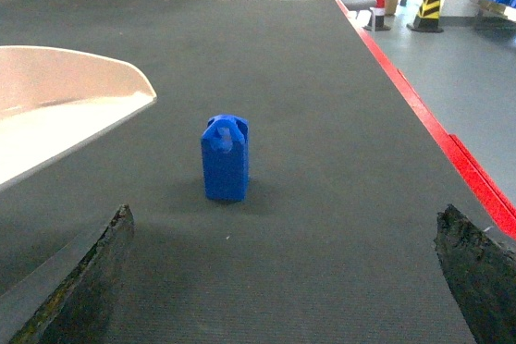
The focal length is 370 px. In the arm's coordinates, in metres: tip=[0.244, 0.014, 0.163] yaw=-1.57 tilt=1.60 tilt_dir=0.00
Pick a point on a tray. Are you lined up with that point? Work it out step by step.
Tray: at (30, 117)
Going straight down, the gripper lands: below the picture
Gap right in the picture ≈ -0.217 m
Gap up in the picture ≈ 0.228 m
Picture right, in the arm's axes = (cos(yaw), sin(yaw)) = (cos(-1.57), sin(-1.57)) = (0.001, -1.000)
Picture up, in the arm's axes = (-sin(yaw), cos(yaw)) = (1.000, 0.001)
Move = gap right × picture right + gap up × picture up = -0.217 × (0.001, -1.000) + 0.228 × (1.000, 0.001) = (0.228, 0.217) m
New position = tip + move = (0.244, 0.014) + (0.228, 0.217) = (0.472, 0.231) m
Length of the move = √(0.228² + 0.217²) = 0.315 m
Lined up (within 0.02 m)? 0.315 ≥ 0.02, so no
